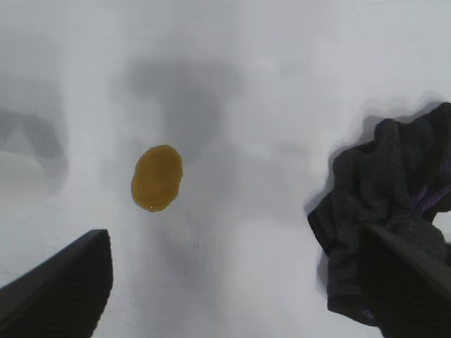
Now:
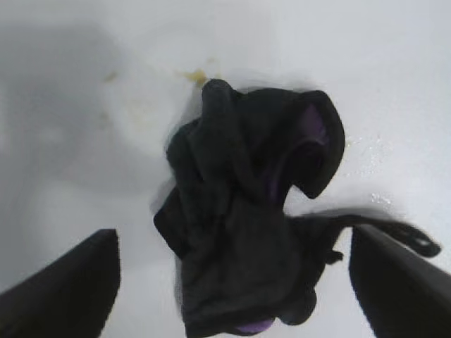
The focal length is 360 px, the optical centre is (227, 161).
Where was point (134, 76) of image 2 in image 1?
[282, 88]
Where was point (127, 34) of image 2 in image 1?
[281, 60]
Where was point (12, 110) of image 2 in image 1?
[201, 106]
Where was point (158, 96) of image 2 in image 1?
[296, 102]
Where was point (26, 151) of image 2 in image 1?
[205, 132]
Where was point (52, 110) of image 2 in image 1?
[225, 108]
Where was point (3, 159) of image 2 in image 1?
[191, 136]
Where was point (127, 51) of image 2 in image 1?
[279, 72]
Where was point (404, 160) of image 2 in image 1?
out of view
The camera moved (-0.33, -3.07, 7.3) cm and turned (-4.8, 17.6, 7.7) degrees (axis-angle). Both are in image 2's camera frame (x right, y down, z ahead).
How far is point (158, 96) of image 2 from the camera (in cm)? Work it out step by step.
Same point in image 1: (296, 102)
Lens distortion: small
Corrected for the turn = (296, 102) rotated by (4.8, -17.6, -7.7) degrees = (174, 70)
Parallax in y = 70 - 96 = -26 px
Pixels from centre = 70 - 161 = -91 px
Depth = (focal length × move down - pixels from centre × move ahead) / parallax = (360 × (-3.07) - (-91) × 7.3) / (-26) = (-1105.2 - (-664.3)) / (-26) = -440.9 / (-26) = 17.0 cm
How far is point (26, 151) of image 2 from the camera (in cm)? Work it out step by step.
Same point in image 1: (205, 132)
Lens distortion: small
Corrected for the turn = (205, 132) rotated by (4.8, -17.6, -7.7) degrees = (81, 109)
Parallax in x = 81 - 26 = 55 px
Pixels from centre = 81 - 227 = -146 px
Depth = (focal length × move right - pixels from centre × move ahead) / parallax = (360 × (-0.33) - (-146) × 7.3) / 55 = (-118.8 - (-1065.8)) / 55 = 947 / 55 = 17.2 cm
